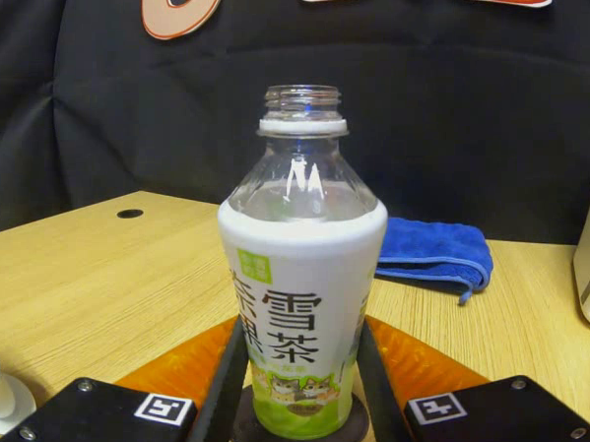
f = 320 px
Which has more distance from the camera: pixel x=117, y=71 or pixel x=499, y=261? pixel x=117, y=71
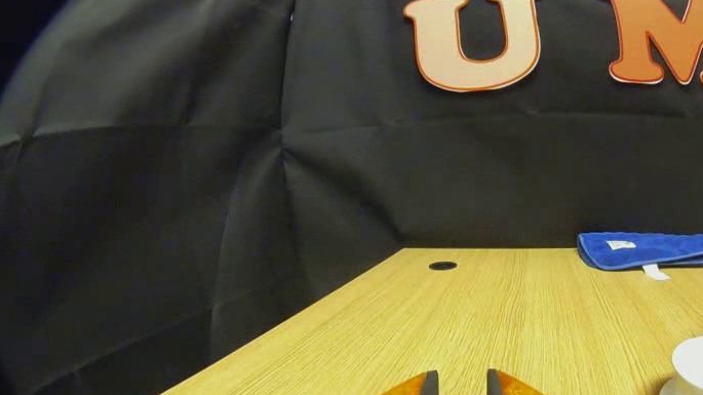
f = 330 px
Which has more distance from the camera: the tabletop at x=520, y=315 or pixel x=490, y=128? pixel x=490, y=128
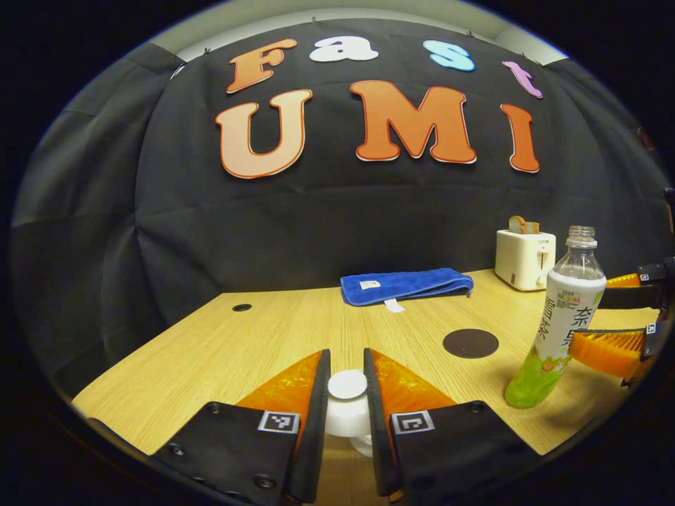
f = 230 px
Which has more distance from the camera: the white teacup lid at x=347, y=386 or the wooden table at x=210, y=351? the wooden table
